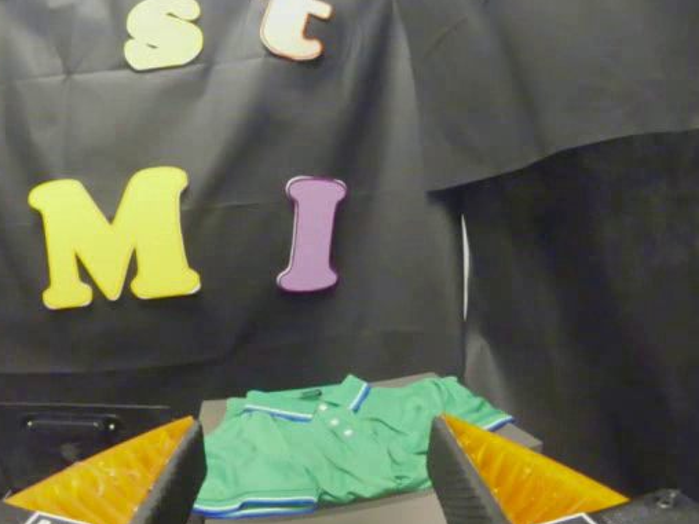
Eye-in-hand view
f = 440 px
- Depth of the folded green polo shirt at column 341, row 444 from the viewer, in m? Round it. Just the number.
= 0.47
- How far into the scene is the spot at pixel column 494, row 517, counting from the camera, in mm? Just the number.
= 84
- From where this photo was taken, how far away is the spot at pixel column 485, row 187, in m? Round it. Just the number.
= 0.97
